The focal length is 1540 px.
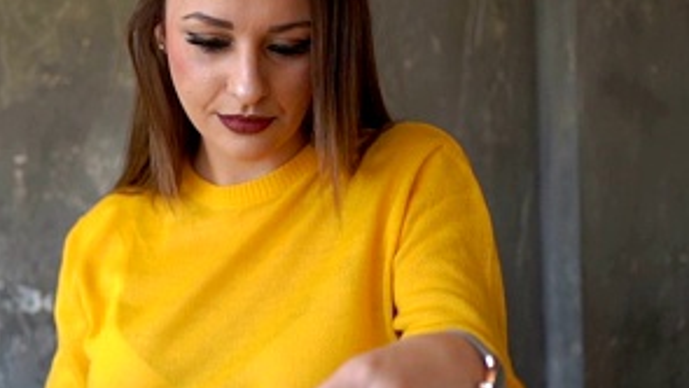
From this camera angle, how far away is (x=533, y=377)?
3088 mm

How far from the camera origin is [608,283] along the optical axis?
9.93ft

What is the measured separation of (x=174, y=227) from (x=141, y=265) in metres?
0.06

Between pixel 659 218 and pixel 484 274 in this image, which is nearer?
pixel 484 274

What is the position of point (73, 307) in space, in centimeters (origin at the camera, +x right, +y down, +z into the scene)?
(-33, 14, 184)

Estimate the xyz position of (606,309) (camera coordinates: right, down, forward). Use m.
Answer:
(0.50, 0.22, 3.04)

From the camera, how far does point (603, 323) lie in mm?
3039

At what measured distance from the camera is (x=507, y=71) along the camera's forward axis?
10.1 ft

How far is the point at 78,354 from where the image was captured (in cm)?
182

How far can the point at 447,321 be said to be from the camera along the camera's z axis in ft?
5.01

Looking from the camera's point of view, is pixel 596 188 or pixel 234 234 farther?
pixel 596 188

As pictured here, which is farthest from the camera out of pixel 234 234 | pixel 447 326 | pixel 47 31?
pixel 47 31

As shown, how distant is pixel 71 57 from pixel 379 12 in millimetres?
610

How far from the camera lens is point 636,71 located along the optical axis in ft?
9.95

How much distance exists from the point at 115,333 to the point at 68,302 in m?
0.10

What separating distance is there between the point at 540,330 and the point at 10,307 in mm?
1052

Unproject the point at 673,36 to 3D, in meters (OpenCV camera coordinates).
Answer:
(0.63, -0.30, 3.05)

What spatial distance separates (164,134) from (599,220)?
4.37 ft

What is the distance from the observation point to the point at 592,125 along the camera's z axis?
3006 millimetres

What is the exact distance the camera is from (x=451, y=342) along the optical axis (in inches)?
51.8

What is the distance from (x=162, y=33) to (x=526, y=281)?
4.57ft

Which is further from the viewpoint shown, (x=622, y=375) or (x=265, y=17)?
(x=622, y=375)

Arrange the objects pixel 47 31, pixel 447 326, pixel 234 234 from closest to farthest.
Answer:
pixel 447 326, pixel 234 234, pixel 47 31
